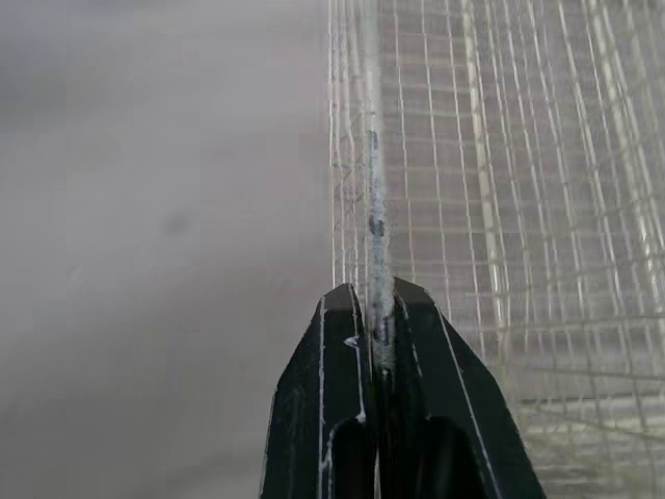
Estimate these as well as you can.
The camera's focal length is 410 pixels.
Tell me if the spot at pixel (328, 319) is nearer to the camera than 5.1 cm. No.
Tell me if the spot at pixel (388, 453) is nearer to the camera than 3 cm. No.
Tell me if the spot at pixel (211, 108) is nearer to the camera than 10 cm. No.
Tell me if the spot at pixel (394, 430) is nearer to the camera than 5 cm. No.
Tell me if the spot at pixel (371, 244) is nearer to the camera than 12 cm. Yes.
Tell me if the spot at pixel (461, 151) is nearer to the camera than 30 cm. Yes.
